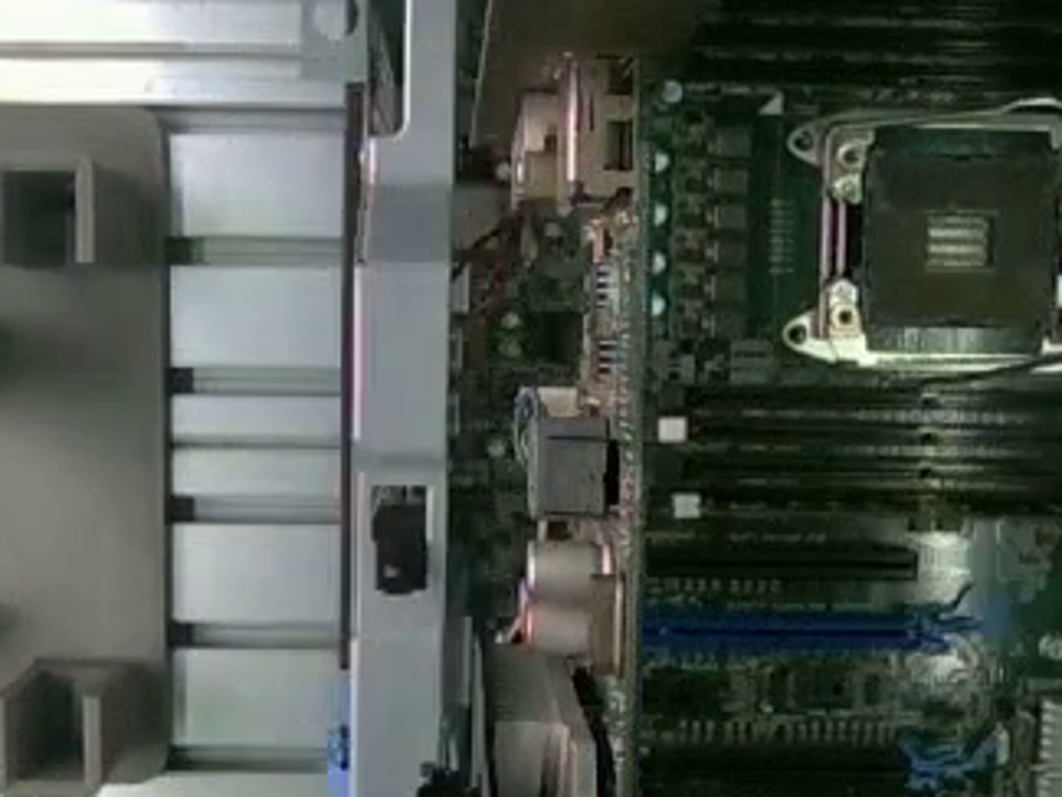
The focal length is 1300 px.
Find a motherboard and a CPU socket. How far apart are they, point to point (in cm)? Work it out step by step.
Motherboard: at (939, 336), depth ≈ 37.9 cm
CPU socket: at (955, 221), depth ≈ 37.6 cm
Gap across the image ≈ 3.4 cm
Depth gap = 37.9 − 37.6 = 0.3 cm
Total distance = √(gap across the image² + depth gap²) = √(3.4² + 0.3²) = 3.4 cm
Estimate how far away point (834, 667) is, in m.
0.387
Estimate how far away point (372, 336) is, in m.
0.229
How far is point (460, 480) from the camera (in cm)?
38.0
